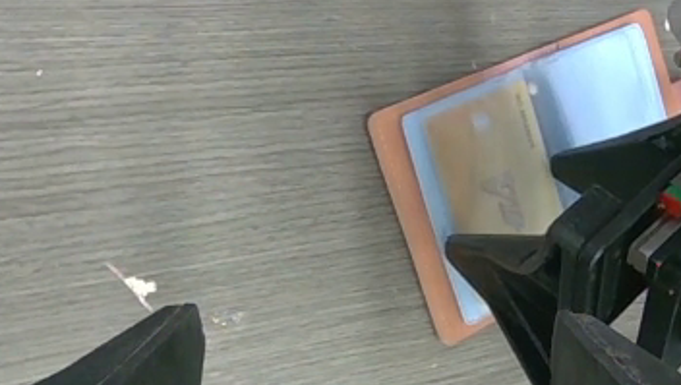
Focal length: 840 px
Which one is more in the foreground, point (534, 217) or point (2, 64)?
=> Point (2, 64) is in front.
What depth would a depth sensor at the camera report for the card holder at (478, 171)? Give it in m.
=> Maybe 0.358 m.
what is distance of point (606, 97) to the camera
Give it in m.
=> Looks like 0.382 m.
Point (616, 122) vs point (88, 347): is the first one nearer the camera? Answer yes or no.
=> no
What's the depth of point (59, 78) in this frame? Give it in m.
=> Close to 0.296 m.
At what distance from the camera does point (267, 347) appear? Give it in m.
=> Looks like 0.328 m.
